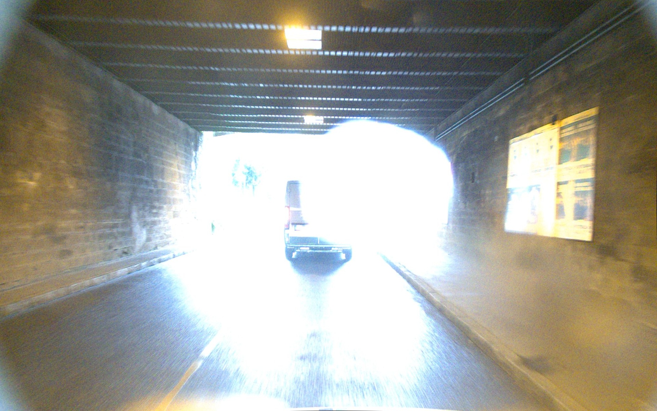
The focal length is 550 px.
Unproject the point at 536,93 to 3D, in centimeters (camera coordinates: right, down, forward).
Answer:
(373, -191, 1018)

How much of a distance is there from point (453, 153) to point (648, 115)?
1012cm

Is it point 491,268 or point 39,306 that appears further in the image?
point 491,268

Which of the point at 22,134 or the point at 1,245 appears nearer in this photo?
the point at 1,245

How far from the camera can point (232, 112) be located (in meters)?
18.4

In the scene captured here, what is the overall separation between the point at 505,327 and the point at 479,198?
7547mm

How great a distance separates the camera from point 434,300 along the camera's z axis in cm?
913

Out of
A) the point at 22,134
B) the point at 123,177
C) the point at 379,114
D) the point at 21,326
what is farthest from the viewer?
the point at 379,114

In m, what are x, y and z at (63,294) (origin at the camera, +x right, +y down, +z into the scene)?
(-4.37, 1.41, 8.93)

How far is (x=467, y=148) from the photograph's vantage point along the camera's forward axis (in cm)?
1514

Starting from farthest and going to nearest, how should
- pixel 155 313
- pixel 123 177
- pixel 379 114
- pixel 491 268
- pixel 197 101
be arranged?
pixel 379 114 → pixel 197 101 → pixel 123 177 → pixel 491 268 → pixel 155 313

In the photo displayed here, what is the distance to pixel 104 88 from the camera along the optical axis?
40.4ft

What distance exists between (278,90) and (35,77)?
7.11 m

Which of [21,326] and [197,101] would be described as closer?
[21,326]

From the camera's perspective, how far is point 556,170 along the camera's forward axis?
8.99m

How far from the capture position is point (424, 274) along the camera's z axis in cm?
1137

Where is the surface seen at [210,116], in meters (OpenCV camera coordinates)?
(-4.44, -2.92, 19.91)

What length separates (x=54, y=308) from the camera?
8260 millimetres

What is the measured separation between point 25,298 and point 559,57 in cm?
909

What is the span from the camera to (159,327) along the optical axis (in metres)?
6.94

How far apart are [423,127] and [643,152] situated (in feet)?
49.4

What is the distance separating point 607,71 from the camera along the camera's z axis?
7.56m

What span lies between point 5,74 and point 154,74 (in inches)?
222
